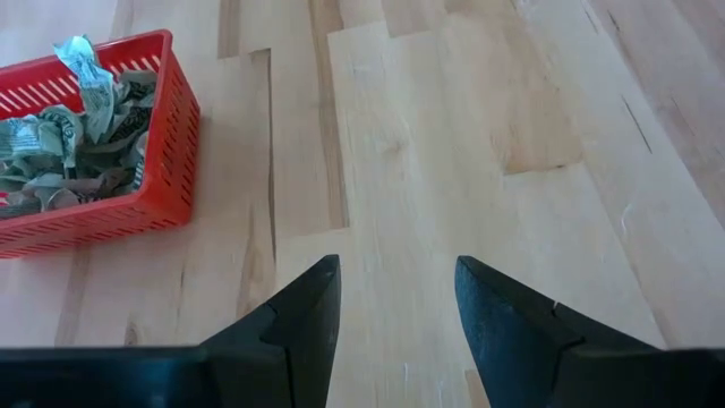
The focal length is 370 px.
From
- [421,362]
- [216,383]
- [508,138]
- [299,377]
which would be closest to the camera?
[216,383]

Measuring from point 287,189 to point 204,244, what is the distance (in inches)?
2.25

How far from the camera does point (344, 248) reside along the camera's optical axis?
19.8 centimetres

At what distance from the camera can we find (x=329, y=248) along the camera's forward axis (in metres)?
0.199

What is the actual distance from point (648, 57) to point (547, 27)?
0.061 meters

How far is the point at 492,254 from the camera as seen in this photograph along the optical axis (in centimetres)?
18.4

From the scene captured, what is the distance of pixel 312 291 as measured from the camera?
80 mm

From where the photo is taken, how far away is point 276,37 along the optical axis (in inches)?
10.84

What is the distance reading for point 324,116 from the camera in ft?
0.779

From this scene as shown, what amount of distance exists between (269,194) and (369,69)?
10.8 cm

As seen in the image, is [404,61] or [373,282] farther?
[404,61]

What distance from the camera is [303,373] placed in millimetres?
66

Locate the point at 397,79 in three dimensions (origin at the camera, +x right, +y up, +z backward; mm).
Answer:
(21, 84, -240)

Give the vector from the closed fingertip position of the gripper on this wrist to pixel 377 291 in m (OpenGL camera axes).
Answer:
(-0.004, -0.023, -0.076)

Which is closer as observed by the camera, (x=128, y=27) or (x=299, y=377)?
(x=299, y=377)

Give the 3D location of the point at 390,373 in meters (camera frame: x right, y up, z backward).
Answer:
(0.011, -0.077, -0.169)

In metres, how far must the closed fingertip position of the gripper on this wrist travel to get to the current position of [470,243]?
0.090

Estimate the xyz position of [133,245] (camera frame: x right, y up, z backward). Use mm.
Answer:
(-141, -23, -220)

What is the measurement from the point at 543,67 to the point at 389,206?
0.431 ft

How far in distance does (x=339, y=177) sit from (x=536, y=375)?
0.543 feet

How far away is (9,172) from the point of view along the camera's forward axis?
7.26 inches

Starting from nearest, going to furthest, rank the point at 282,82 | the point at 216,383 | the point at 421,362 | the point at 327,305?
the point at 216,383 → the point at 327,305 → the point at 421,362 → the point at 282,82

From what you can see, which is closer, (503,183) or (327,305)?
(327,305)

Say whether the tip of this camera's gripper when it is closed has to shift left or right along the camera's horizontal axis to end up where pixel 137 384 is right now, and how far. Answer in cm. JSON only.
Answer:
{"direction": "left", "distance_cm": 3.2}

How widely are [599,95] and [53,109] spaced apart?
0.304 m

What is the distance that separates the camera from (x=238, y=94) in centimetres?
25.8

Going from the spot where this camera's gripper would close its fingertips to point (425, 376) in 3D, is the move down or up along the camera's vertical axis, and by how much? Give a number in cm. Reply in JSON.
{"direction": "down", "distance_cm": 5.8}
